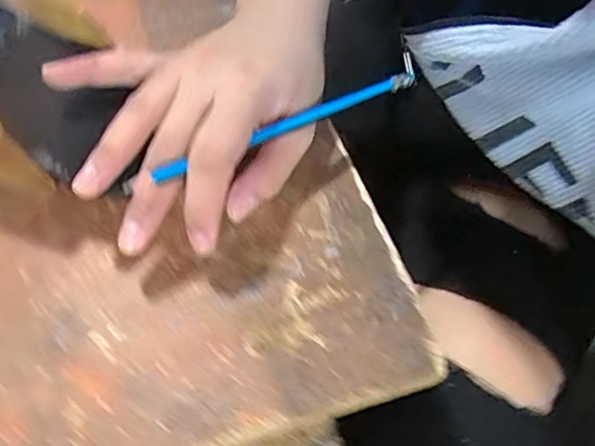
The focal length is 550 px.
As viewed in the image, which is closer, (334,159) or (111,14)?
(334,159)

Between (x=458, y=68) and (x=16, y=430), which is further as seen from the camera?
(x=458, y=68)

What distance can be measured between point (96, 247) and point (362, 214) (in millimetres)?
137

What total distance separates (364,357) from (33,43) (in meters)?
0.236

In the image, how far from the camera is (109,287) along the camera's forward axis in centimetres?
26.6

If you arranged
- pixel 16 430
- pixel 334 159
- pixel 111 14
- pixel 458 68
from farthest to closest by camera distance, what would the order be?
pixel 111 14 > pixel 334 159 > pixel 458 68 > pixel 16 430

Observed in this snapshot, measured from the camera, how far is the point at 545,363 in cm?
33.7

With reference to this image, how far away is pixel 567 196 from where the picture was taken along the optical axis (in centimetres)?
25.6

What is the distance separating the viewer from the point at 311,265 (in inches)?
10.79

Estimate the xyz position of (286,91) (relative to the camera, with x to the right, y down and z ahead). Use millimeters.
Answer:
(-6, -65, 271)

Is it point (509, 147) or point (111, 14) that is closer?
point (509, 147)

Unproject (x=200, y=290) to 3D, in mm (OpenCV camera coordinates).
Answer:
(-47, 33, 265)

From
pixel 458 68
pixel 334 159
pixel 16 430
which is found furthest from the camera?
pixel 334 159

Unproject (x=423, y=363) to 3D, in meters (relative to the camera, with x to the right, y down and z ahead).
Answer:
(0.058, 0.065, 0.252)

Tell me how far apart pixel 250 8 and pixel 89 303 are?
0.598 ft

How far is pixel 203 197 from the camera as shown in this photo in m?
0.238

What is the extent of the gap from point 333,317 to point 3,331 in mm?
152

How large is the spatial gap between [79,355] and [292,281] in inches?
4.06

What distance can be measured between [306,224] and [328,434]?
102 millimetres

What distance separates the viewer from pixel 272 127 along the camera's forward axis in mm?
267

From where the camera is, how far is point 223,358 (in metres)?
0.249

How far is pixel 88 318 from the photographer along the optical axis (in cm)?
25.7

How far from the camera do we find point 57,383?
0.793 ft
